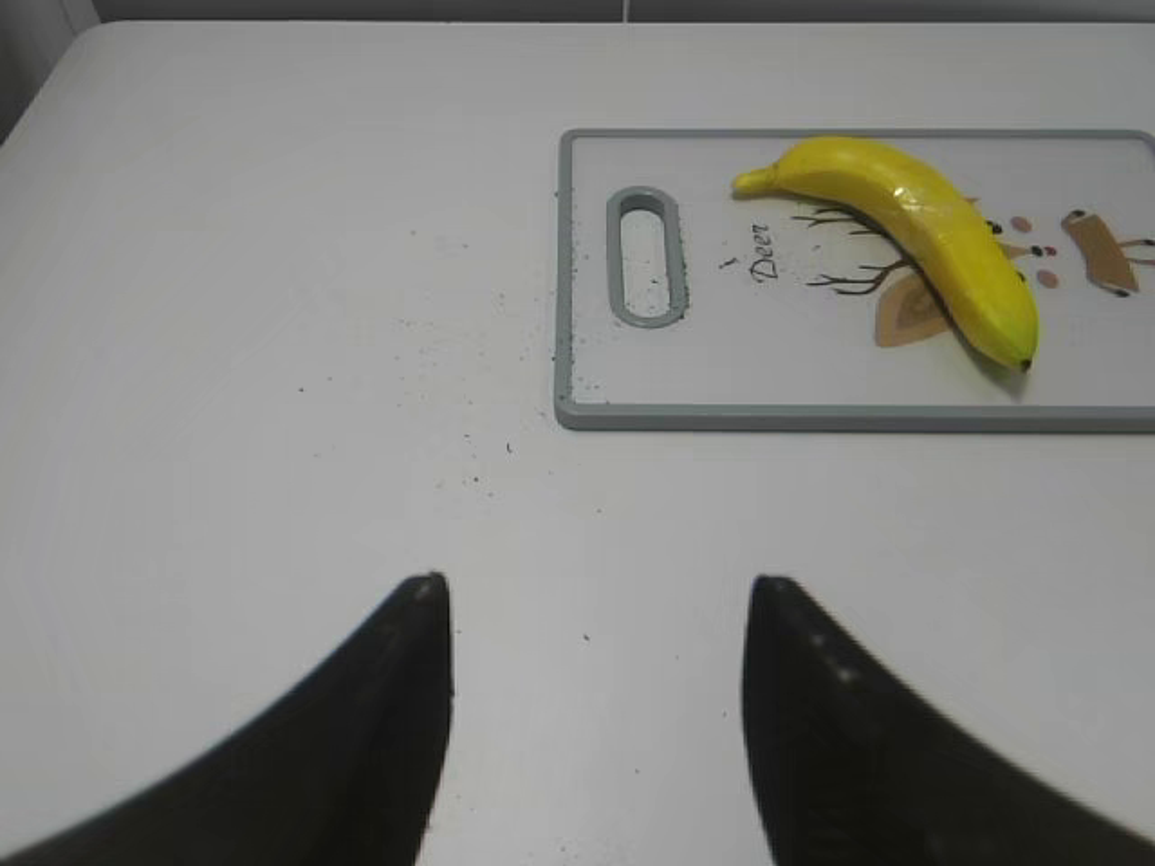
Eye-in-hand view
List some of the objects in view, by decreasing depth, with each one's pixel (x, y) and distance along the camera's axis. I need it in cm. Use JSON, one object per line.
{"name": "gray cutting board", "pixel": [798, 314], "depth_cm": 45.3}
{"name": "yellow banana", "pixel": [946, 237], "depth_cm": 44.4}

